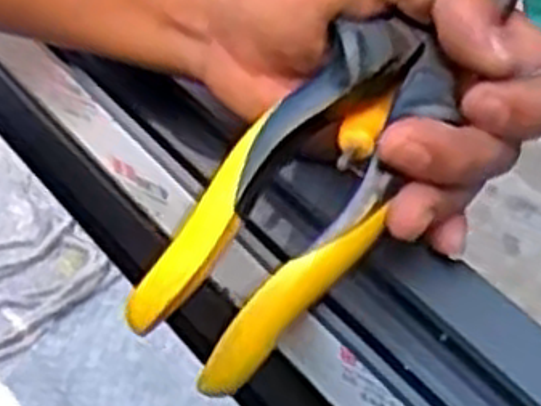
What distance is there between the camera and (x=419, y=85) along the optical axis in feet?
1.21

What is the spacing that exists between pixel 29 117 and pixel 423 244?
1.125 ft

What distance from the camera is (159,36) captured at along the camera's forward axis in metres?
0.43

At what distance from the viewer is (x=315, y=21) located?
37.6 cm

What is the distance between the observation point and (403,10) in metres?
0.36

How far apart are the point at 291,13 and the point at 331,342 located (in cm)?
11.5

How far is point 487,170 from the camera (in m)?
0.38

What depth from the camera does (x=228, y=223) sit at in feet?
1.21

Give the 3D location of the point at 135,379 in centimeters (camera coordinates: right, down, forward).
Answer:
(-24.6, 32.5, 200.2)

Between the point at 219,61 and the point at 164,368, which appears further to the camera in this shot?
the point at 164,368

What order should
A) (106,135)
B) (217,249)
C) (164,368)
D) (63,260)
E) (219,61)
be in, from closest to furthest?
(217,249), (219,61), (106,135), (164,368), (63,260)

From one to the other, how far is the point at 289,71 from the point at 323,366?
0.11 metres

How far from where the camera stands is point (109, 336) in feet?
6.85

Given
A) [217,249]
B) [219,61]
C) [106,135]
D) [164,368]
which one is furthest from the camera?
[164,368]

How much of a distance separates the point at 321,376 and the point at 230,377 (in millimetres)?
40

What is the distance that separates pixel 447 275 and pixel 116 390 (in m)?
1.68

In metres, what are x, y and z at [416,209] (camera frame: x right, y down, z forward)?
(0.049, 0.002, 0.359)

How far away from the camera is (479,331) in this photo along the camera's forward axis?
37.3 cm

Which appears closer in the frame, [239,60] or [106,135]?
[239,60]

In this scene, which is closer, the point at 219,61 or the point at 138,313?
the point at 138,313

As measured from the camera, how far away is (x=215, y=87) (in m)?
0.43

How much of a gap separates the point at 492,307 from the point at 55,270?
6.380 feet

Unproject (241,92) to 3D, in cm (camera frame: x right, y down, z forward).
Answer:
(-1.1, -4.2, 41.7)
